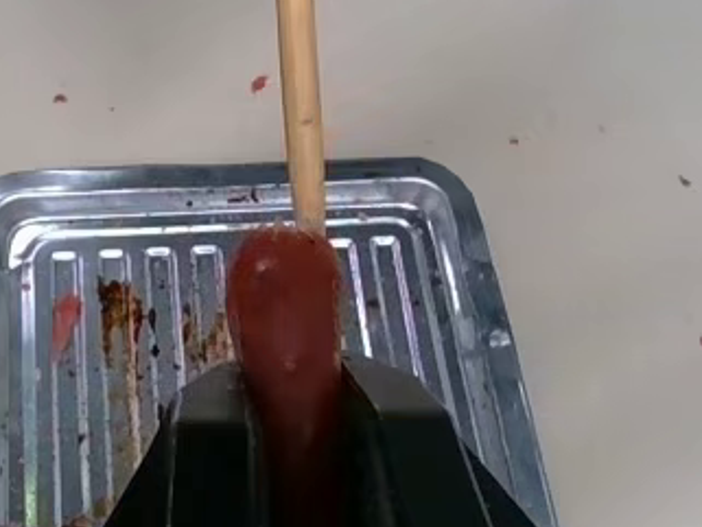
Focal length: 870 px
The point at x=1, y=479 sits 181 mm from the camera.
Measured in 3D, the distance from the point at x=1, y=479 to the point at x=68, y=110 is 103 mm.
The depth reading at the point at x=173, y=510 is 66 mm.
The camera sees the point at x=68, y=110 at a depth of 231 mm.
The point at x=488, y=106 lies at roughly 262 mm from the camera.
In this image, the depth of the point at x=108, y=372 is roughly 197 mm.
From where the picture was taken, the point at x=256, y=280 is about 84 mm away.
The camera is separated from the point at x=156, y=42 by 247 mm.
